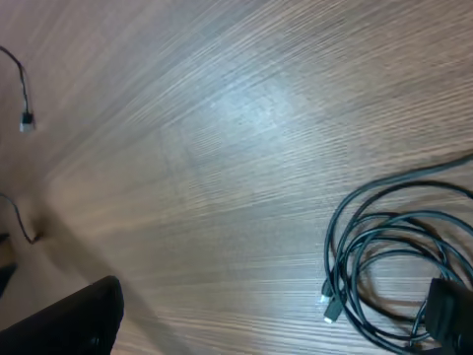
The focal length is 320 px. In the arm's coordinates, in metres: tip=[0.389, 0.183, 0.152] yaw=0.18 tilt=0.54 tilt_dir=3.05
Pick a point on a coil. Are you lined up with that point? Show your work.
Coil: pixel (422, 266)
Where the gripper would land: (394, 170)
Gap right in the image: about 0.027 m
Gap up in the image: about -0.070 m
Image right, in the arm's axes = (cos(yaw), sin(yaw)) = (cos(0.18), sin(0.18)) = (0.984, 0.179)
Image up, in the arm's axes = (-sin(yaw), cos(yaw)) = (-0.179, 0.984)
Move = gap right * image right + gap up * image up = 0.027 * (0.984, 0.179) + (-0.070) * (-0.179, 0.984) = (0.039, -0.064) m
Goal = tip + move = (0.389, 0.183) + (0.039, -0.064) = (0.428, 0.119) m
Length of the move = sqrt(0.039^2 + (-0.064)^2) = 0.075 m
Lined up (within 0.02 m)? 0.075 >= 0.02, so no
